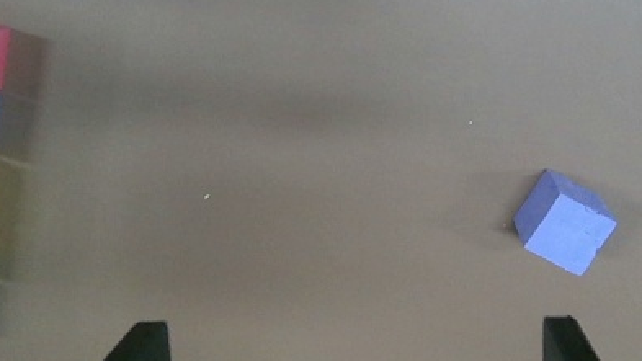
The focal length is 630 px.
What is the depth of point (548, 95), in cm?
56.4
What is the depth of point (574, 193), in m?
0.55
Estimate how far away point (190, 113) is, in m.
0.58
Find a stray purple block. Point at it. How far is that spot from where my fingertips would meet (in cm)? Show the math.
Where the fingertips would meet: pixel (359, 325), depth ≈ 16.4 cm
Stray purple block: pixel (564, 222), depth ≈ 53.6 cm
Forward = object depth - fingertip depth = 53.6 - 16.4 = 37.2 cm
Right of the fingertips ≈ 15.0 cm
Down from the fingertips ≈ 4.8 cm
Total distance = √(forward² + right² + down²) = √(37.2² + 15.0² + 4.8²) = 40.4 cm
